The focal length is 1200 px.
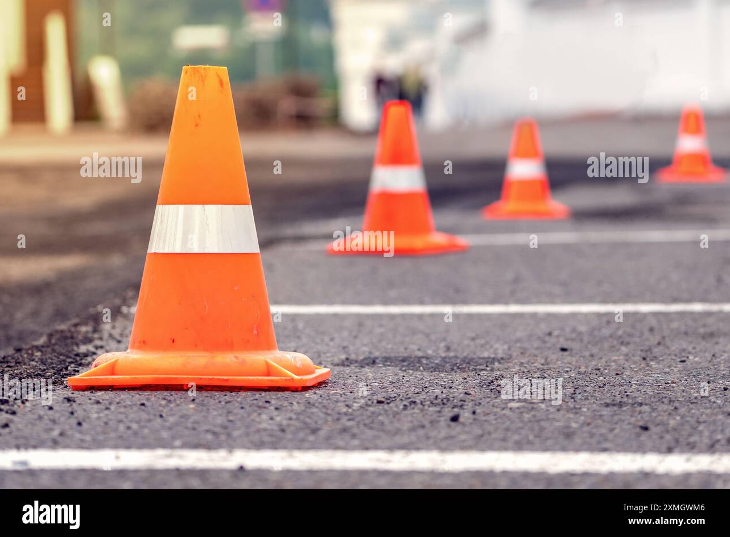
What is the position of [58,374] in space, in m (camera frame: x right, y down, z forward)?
(-1.05, 0.36, 4.09)

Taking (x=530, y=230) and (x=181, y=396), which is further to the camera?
(x=530, y=230)

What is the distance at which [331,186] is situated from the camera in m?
13.7

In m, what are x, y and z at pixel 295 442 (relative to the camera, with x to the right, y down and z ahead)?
(-0.18, 0.46, 3.15)

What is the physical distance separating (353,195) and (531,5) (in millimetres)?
26526

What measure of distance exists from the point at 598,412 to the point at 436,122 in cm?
4664

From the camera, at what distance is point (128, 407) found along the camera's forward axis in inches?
139

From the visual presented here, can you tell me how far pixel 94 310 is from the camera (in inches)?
217

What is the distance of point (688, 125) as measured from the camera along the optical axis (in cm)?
1313

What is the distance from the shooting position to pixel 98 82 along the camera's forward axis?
42.2 m

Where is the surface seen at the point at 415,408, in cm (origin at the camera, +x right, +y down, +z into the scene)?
(15, 41, 351)

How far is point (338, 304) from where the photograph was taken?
18.6ft

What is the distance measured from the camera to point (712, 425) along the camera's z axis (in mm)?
3302

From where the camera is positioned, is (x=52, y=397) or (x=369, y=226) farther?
(x=369, y=226)

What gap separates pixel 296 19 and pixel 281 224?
30.8m

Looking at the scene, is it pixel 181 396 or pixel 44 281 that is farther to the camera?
pixel 44 281

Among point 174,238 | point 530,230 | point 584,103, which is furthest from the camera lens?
point 584,103

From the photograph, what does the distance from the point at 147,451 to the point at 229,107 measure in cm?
146

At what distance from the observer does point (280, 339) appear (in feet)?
15.8

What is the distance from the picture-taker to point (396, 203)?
24.2 feet

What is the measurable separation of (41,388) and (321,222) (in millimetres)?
6184

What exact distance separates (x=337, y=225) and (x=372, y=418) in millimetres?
6273

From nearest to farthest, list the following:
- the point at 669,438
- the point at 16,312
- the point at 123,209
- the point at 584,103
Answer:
the point at 669,438 < the point at 16,312 < the point at 123,209 < the point at 584,103
